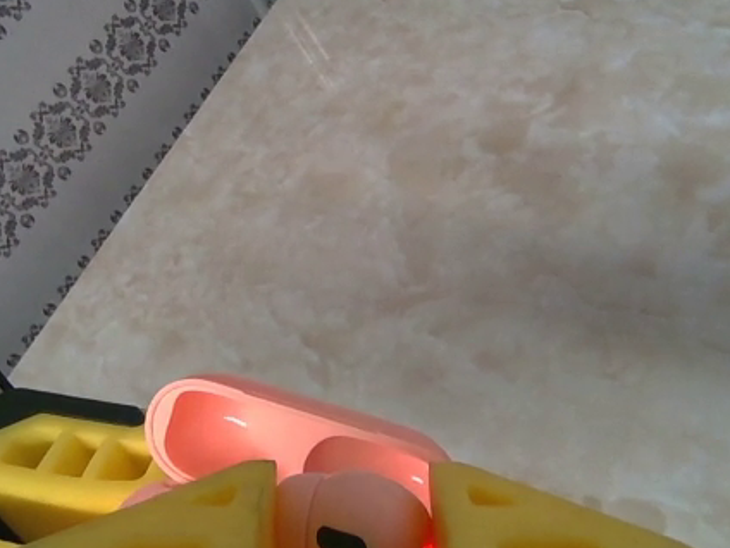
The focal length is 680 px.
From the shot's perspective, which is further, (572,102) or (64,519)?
(572,102)

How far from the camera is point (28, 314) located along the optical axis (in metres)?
0.679

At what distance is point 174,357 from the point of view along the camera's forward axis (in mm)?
530

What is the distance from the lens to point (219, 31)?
78.3 centimetres

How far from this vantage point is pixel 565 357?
39.6 centimetres

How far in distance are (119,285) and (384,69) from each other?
1.011 feet

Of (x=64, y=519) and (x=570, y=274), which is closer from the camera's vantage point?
(x=64, y=519)

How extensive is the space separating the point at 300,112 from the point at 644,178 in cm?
31.8

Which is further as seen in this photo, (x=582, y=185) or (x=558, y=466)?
(x=582, y=185)

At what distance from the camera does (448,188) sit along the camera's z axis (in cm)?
50.0

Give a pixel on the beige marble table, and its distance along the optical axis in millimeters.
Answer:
(575,162), 463 millimeters

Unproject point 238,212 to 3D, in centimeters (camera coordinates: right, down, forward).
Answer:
(-11.0, -5.4, 58.8)

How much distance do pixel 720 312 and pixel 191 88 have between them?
0.608 meters

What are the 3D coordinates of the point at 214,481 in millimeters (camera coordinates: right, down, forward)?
(-18, 25, 84)

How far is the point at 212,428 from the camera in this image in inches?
5.06

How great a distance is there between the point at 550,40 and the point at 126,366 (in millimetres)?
430

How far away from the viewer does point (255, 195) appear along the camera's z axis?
0.591 meters

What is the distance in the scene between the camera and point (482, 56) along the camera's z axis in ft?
1.830
